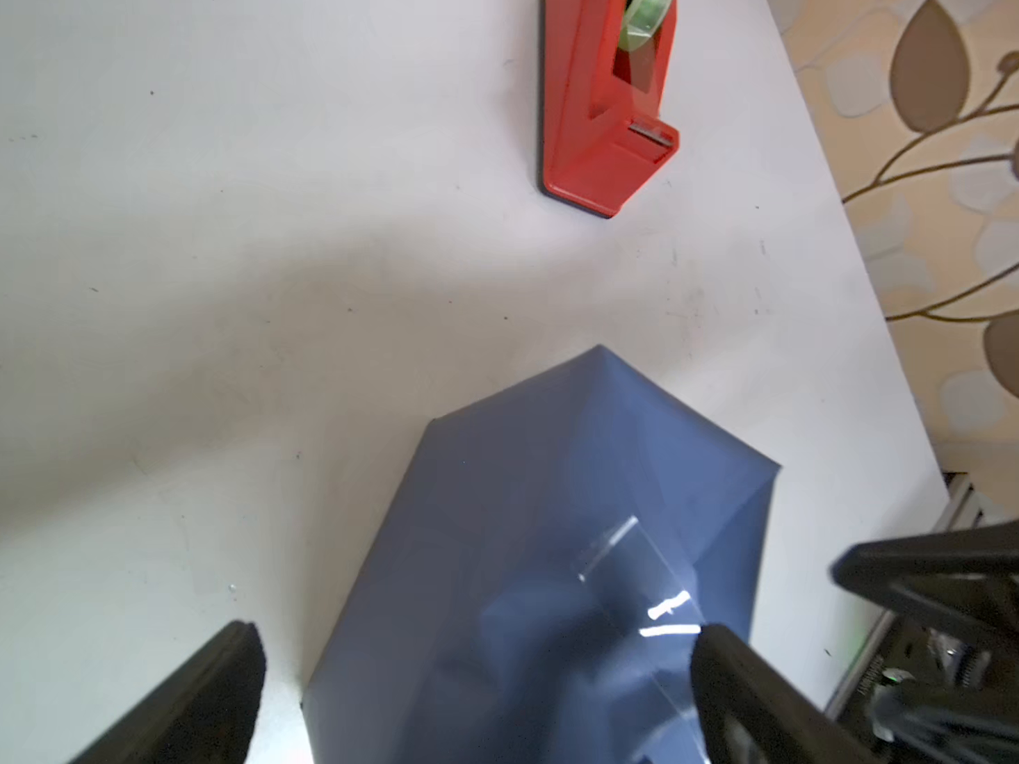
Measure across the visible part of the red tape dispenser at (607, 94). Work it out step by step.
Physical size ≈ 7.3 cm
Edges: (542, 94), (662, 94)
Size in the image = 662 - 542 = 120 px
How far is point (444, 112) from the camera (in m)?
0.274
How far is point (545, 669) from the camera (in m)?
0.101
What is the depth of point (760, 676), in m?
0.076
